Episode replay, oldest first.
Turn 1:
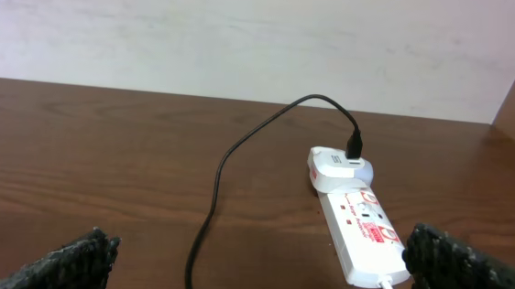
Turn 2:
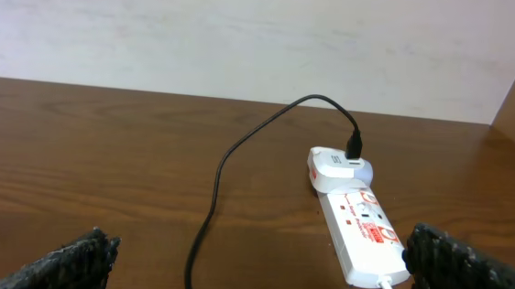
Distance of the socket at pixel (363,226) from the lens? 0.304 m
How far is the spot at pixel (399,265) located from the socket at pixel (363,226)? 0.046 m
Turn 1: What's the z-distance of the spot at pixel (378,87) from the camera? 0.605 m
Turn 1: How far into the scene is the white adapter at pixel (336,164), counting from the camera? 0.342 m
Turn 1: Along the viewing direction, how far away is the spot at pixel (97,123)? 0.474 m
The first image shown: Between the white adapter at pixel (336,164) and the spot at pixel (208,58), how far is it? 0.347 m
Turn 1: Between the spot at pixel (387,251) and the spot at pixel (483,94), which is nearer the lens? the spot at pixel (387,251)
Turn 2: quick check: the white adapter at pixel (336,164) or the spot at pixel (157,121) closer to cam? the white adapter at pixel (336,164)
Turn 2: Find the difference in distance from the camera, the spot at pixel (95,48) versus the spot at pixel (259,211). 0.206 m
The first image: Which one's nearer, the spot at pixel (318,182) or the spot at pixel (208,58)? the spot at pixel (318,182)
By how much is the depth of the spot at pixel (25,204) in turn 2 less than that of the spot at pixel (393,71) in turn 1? 0.275 m
